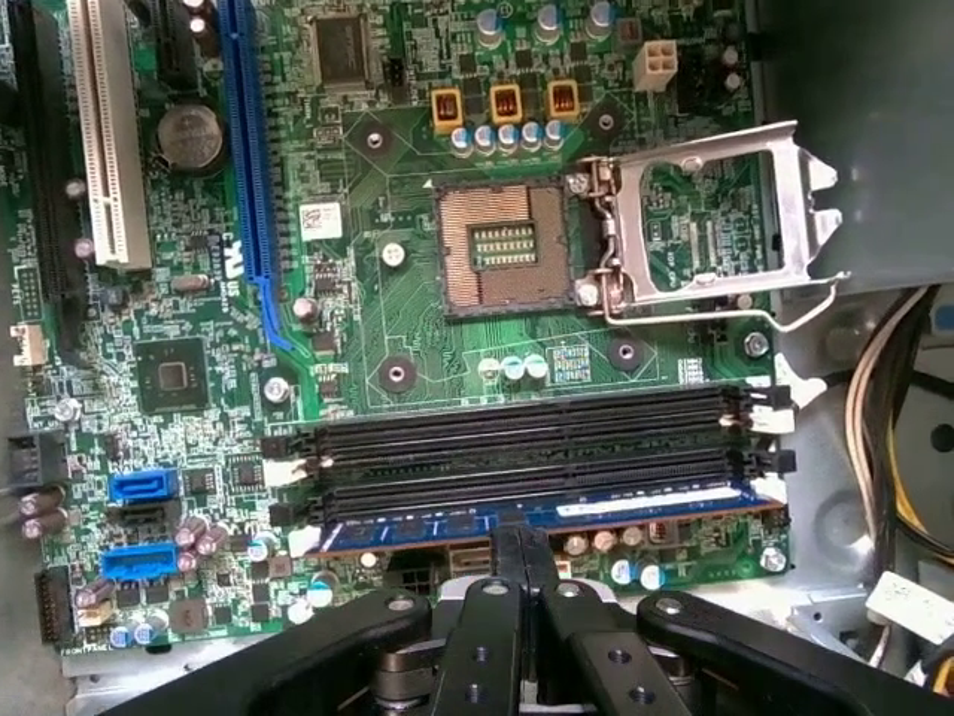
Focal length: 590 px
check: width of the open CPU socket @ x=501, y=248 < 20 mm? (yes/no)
No.
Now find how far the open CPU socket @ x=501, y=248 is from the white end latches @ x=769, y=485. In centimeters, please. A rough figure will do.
About 11 cm.
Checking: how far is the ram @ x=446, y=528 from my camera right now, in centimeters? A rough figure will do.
About 17 cm.
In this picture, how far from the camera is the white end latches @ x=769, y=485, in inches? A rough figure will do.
About 7 in.
